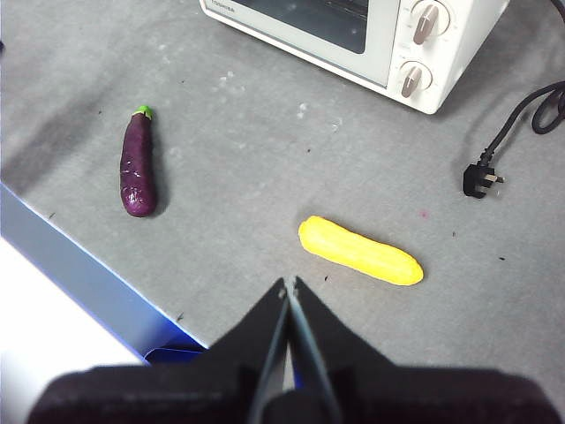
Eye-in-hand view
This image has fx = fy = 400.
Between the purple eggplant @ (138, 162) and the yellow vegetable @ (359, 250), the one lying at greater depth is the purple eggplant.
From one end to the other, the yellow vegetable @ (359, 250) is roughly 5 inches.
